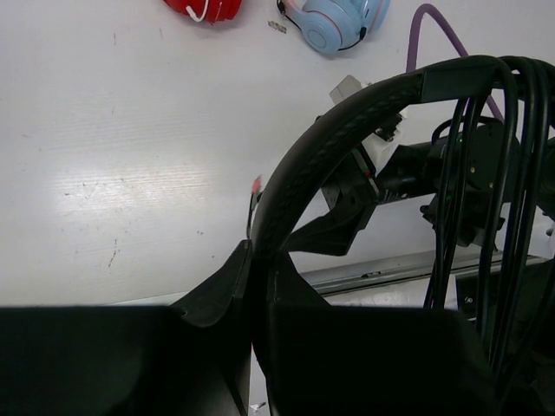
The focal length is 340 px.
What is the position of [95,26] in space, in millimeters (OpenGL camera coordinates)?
(-255, 259, -472)

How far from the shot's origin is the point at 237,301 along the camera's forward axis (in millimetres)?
82

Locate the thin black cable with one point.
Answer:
(519,196)

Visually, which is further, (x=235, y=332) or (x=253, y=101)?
(x=253, y=101)

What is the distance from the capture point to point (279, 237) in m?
0.12

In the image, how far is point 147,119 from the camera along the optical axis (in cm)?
48.8

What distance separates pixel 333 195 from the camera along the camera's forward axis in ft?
1.22

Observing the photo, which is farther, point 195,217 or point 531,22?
point 531,22

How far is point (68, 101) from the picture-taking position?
0.47m

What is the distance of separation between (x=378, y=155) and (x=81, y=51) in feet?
1.44

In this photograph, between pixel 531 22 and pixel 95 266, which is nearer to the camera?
pixel 95 266

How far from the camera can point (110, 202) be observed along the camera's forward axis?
479 mm

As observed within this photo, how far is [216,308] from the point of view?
76mm

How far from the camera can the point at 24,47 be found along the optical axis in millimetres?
455

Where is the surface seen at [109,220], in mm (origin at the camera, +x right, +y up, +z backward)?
(-237, -13, -479)

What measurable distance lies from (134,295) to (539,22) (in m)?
0.84

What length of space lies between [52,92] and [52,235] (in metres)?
0.20

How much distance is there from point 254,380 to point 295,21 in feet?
1.73
